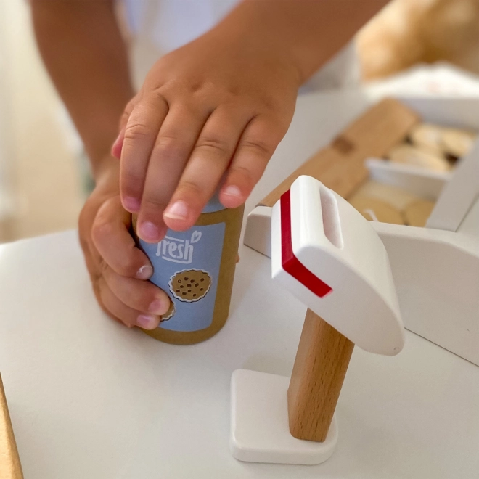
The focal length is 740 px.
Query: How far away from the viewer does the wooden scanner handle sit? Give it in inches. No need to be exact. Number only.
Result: 13
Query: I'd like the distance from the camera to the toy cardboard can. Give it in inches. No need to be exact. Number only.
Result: 15
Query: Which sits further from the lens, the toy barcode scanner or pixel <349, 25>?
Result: pixel <349, 25>
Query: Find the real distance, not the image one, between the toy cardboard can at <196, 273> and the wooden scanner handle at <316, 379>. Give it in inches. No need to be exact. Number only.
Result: 3
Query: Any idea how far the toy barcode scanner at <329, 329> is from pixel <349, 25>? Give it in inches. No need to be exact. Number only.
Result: 9
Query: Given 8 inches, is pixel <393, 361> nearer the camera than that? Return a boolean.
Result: false
